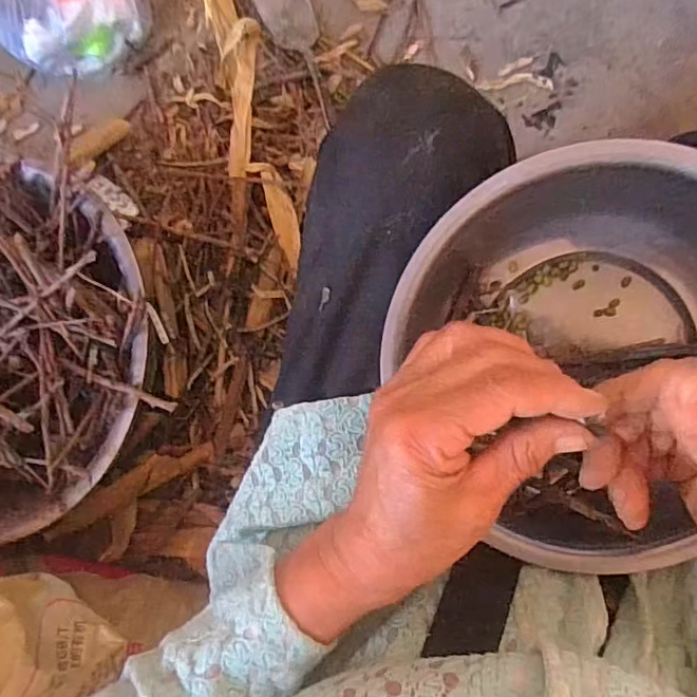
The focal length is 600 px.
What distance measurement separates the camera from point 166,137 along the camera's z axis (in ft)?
2.577

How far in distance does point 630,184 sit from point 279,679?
11.68 inches

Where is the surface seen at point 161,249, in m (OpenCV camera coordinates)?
(-0.222, -0.112, 0.738)

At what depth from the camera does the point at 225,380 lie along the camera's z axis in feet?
2.307

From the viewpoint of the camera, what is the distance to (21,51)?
0.756 metres

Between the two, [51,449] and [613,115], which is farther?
[613,115]

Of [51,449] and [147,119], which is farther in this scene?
[147,119]

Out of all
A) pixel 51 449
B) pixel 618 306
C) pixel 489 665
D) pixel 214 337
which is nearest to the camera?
pixel 489 665

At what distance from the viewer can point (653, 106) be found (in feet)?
2.455

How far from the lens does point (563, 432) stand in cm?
23.9

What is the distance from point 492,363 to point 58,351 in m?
0.509

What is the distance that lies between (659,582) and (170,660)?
250mm

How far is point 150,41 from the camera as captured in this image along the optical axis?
80.4 cm

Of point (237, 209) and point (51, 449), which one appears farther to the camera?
point (237, 209)

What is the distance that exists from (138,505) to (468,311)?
0.528m

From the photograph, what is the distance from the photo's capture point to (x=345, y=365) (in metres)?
0.337

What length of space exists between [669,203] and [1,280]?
0.620 m

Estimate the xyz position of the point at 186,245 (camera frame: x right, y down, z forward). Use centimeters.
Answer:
(-19.2, -11.7, 73.8)

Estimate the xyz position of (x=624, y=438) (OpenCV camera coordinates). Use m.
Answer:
(0.119, 0.040, 0.257)

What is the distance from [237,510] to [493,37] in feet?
2.193

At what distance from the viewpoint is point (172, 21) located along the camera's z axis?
2.666 ft

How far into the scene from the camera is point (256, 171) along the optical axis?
729 mm

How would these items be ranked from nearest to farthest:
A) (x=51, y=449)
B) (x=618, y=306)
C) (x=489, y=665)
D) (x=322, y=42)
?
(x=489, y=665)
(x=618, y=306)
(x=51, y=449)
(x=322, y=42)
